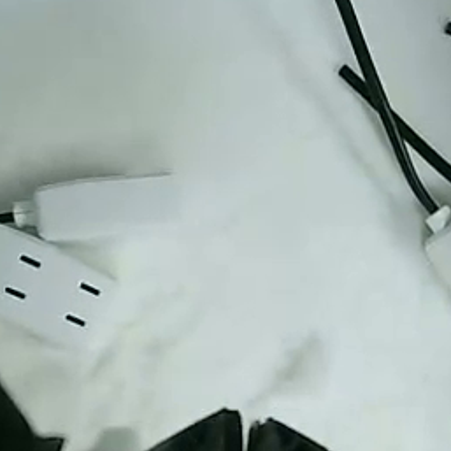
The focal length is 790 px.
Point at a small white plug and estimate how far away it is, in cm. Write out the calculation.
Pixel: (16, 276)
Edge pixels: (6, 320), (45, 243)
Size in pixels = √((45 − 6)² + (320 − 243)²) = 86 px
Physical size ≈ 3.1 cm
Distance from the camera = focal length × physical size / size in pixels = 790 × 3.1 / 86 = 28.5 cm
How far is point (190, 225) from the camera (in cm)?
30.8
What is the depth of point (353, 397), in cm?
31.5
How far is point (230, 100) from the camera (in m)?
0.321
